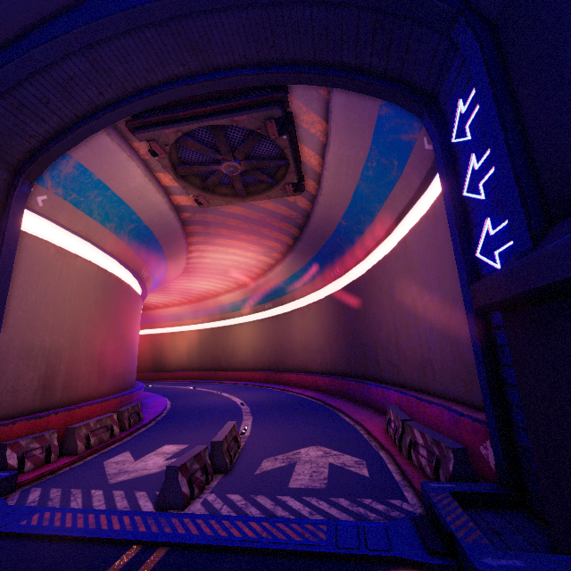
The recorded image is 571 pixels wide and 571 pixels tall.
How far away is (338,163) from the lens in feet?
39.7

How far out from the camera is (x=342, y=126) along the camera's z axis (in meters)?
10.2

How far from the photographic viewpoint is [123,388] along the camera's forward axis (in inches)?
667

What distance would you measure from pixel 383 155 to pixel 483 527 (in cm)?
1060

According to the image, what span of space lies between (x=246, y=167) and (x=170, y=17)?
18.6 feet

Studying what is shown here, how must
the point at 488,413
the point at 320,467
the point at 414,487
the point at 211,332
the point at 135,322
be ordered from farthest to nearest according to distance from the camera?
the point at 211,332, the point at 135,322, the point at 320,467, the point at 414,487, the point at 488,413

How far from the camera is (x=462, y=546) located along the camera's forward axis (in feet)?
12.6

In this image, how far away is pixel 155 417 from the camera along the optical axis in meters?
15.5

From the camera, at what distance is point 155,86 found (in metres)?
9.07

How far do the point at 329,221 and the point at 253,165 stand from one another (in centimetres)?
616

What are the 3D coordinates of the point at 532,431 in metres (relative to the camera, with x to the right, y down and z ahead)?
(3.66, 2.17, 4.24)

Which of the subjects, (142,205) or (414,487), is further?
(142,205)

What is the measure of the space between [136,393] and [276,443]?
11.6 meters

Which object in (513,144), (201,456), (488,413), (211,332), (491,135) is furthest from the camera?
(211,332)

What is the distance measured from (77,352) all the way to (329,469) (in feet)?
37.3

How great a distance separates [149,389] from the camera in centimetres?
3275

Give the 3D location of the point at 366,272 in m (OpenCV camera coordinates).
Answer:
(4.79, -0.77, 16.95)

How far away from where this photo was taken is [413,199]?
10.7 meters

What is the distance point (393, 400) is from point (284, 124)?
12.2 m

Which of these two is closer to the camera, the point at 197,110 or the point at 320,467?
the point at 320,467

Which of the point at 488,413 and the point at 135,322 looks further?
the point at 135,322

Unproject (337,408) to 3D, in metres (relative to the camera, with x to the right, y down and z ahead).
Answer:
(2.88, 6.76, 15.73)

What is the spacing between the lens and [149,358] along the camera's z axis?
157 ft
